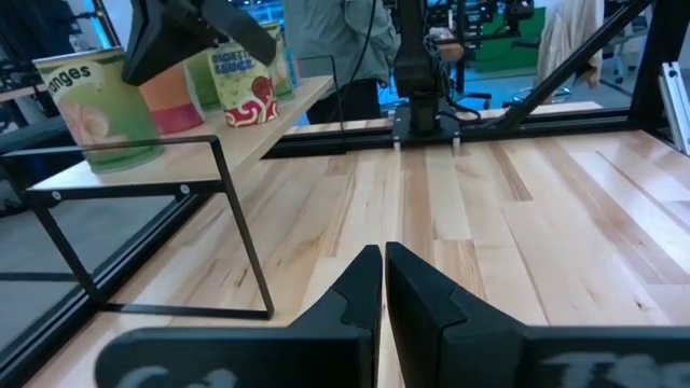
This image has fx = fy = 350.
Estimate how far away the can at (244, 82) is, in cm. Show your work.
Physical span ≈ 5.7 cm
Endpoints: (218, 90), (269, 75)
Span in pixels = sqrt((269 - 218)^2 + (90 - 75)^2) = 53 px
Distance from the camera = focal length * physical span / span in pixels = 350 * 5.7 / 53 = 37.6 cm
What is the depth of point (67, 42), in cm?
329.6
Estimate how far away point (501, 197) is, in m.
0.462
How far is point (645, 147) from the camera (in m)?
0.533
